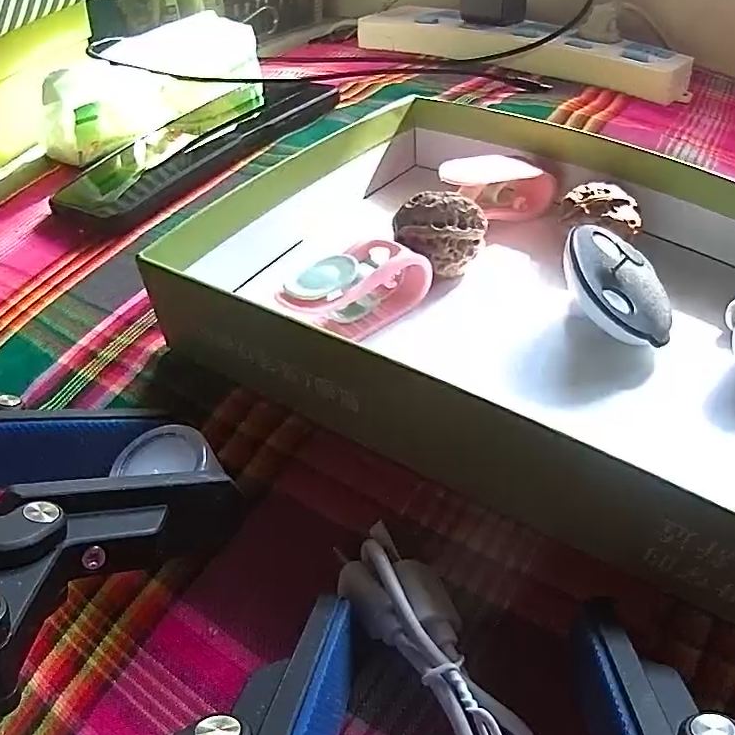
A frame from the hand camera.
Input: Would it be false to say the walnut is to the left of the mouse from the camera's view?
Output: No.
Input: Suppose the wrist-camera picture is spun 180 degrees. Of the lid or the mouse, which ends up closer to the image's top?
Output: The lid.
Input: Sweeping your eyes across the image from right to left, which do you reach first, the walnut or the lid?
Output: The walnut.
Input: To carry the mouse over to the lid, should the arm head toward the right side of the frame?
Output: No.
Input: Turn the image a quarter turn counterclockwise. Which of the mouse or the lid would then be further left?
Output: The mouse.
